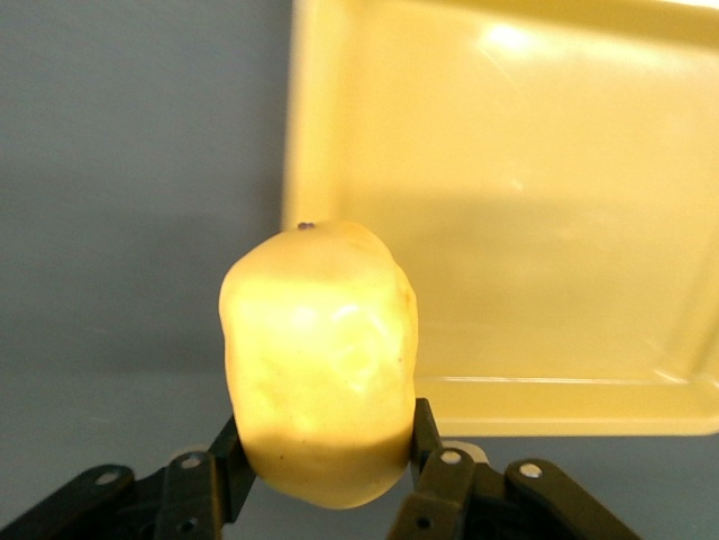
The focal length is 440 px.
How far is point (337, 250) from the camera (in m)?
0.123
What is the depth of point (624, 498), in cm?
36.3
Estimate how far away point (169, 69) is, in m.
0.205
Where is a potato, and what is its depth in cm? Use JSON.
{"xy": [320, 360], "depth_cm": 11.5}
